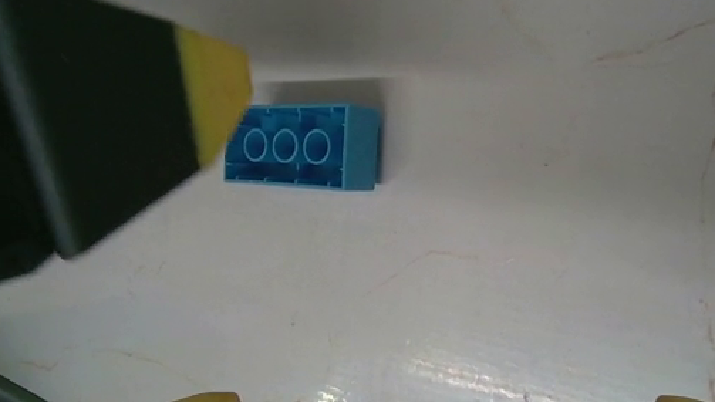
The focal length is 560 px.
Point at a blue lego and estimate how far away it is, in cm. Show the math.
Position in the image: (307, 145)
Endpoints: (302, 105), (302, 185)
Size in pixels = 185 - 105 = 80 px
Physical size ≈ 3.0 cm
Depth = focal length × physical size / size in pixels = 560 × 3.0 / 80 = 21.0 cm
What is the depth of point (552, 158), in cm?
18.6
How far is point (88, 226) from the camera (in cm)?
12.2
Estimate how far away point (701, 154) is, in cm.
16.4
